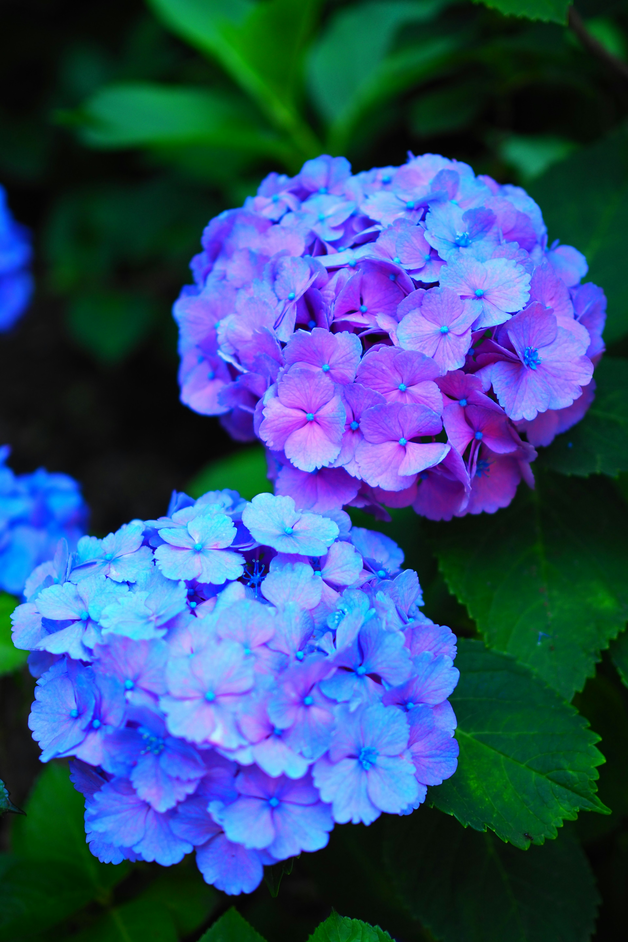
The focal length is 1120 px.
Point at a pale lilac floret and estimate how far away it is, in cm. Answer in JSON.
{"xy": [368, 767], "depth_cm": 37.2}
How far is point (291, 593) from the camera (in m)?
0.397
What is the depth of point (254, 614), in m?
0.381
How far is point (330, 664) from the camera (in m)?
0.376
